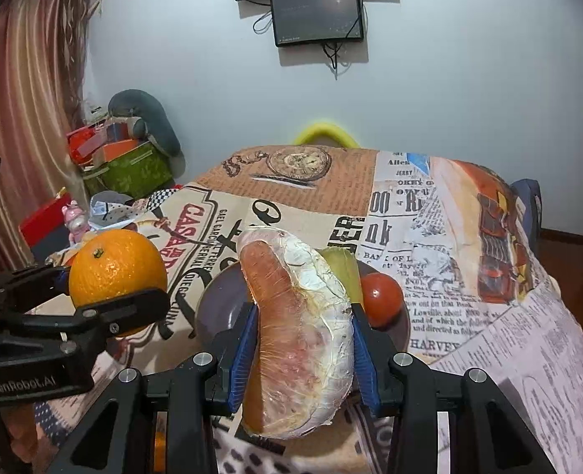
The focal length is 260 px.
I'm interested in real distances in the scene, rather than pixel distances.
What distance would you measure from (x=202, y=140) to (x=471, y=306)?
1.499 m

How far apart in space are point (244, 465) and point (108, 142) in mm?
1575

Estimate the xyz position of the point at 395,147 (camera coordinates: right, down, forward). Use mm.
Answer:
(500, -436, 1126)

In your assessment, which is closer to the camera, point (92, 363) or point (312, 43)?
point (92, 363)

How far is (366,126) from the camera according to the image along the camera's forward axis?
3.632 feet

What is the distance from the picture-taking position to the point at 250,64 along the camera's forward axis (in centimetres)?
105.7

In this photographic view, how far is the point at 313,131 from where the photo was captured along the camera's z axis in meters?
1.162

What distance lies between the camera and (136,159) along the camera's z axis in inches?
48.46

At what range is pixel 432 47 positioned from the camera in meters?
0.778

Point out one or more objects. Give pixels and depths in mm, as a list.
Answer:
- red tomato (380, 299): 197 mm
- wrapped pomelo wedge (303, 335): 103 mm
- dark plate (220, 306): 231 mm

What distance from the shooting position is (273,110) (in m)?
1.179

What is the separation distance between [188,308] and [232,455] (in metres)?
0.153

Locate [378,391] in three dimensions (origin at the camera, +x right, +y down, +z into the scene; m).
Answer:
(0.026, 0.046, 0.064)

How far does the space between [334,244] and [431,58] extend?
1091 mm

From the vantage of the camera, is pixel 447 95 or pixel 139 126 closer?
pixel 447 95

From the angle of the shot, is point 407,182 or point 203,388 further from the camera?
point 407,182

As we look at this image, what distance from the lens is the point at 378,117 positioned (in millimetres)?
1064

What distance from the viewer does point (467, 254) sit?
26.3 cm
